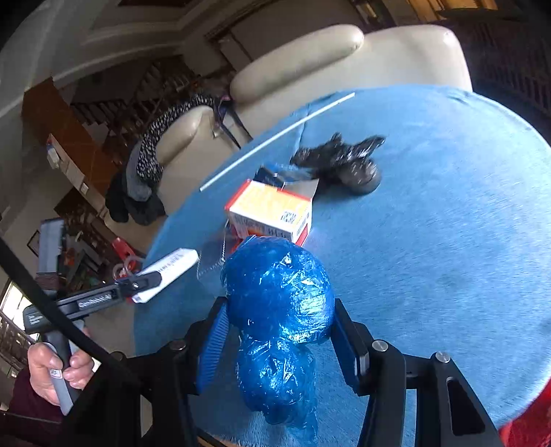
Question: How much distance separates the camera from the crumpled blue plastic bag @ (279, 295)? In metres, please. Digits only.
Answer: 0.101

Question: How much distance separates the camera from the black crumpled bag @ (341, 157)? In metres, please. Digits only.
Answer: 0.238

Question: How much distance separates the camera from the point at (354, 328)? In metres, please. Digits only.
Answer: 0.086

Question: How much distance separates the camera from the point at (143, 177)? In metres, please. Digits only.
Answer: 0.937

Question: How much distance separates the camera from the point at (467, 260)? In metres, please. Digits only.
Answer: 0.128

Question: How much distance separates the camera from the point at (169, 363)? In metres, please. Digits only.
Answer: 0.062

